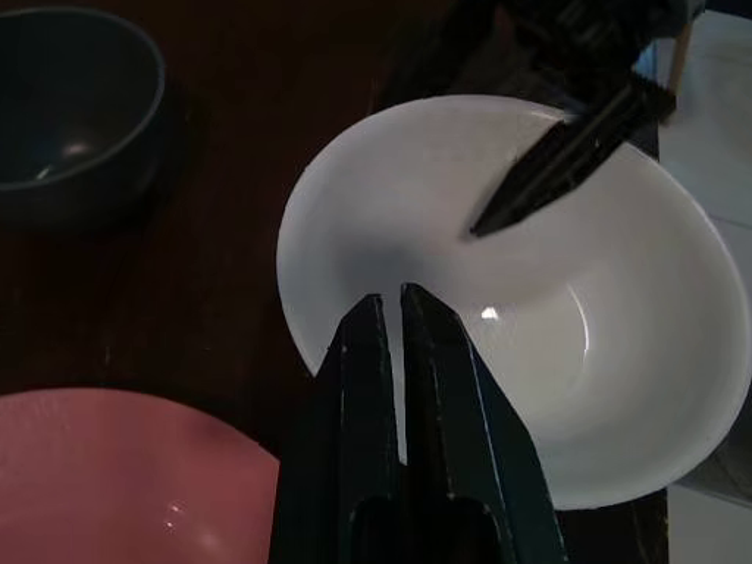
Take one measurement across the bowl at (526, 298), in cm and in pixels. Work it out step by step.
Physical size ≈ 15.9 cm
Endpoints: (284, 215), (750, 375)
Size in pixels = √((750 - 284)² + (375 - 215)²) = 493 px
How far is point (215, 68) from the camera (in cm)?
34.6
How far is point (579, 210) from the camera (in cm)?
24.3
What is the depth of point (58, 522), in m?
0.198
